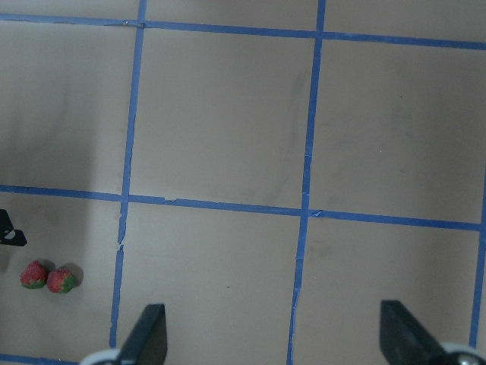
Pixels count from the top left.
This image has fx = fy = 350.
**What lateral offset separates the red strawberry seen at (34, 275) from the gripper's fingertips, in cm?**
29.0 cm to the left or so.

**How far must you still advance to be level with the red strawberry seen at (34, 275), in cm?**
Something like 29.0 cm.

